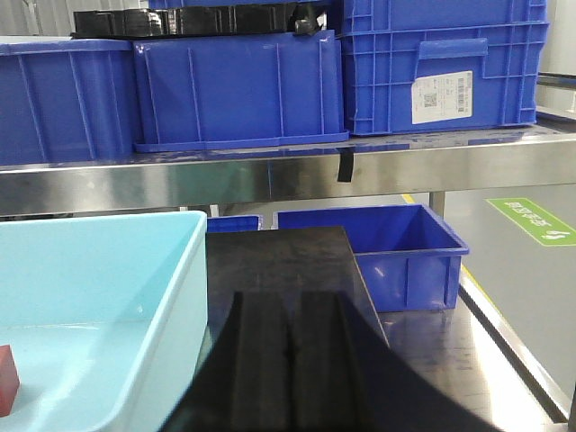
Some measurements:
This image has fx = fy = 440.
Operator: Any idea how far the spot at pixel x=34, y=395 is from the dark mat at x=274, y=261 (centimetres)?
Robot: 26.9 cm.
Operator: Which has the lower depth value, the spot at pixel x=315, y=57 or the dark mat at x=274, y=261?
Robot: The dark mat at x=274, y=261.
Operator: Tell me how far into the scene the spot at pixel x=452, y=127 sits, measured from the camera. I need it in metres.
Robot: 0.756 m.
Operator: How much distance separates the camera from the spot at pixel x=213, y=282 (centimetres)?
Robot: 48.4 cm.
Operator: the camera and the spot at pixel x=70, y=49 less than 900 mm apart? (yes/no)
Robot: Yes.
